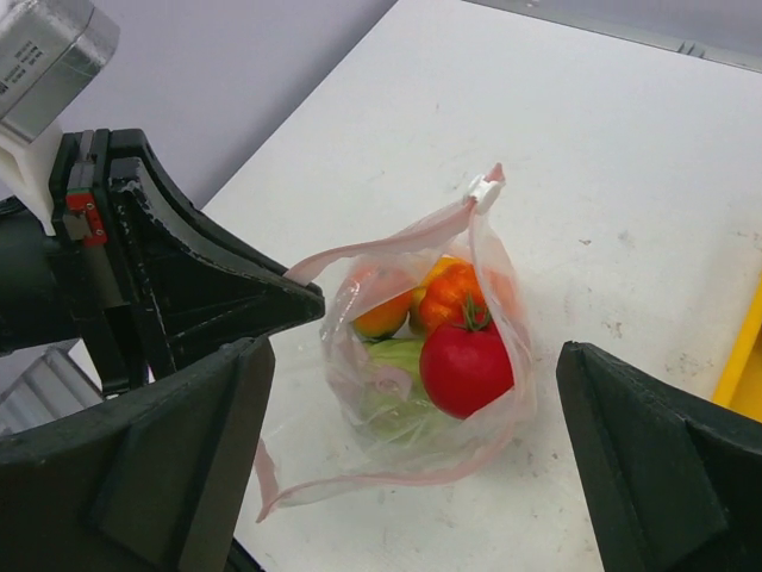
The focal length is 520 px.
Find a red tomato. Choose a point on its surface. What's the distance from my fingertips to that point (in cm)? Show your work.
Where the fingertips would meet: at (413, 349), depth ≈ 14.9 cm
Red tomato: at (467, 378), depth ≈ 34.1 cm
Forward = object depth − fingertip depth = 34.1 − 14.9 = 19.2 cm
Right of the fingertips ≈ 3.2 cm
Down from the fingertips ≈ 4.3 cm
Distance = √(forward² + right² + down²) = √(19.2² + 3.2² + 4.3²) = 19.9 cm
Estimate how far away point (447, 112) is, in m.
0.648
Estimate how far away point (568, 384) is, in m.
0.140
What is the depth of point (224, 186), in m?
0.681
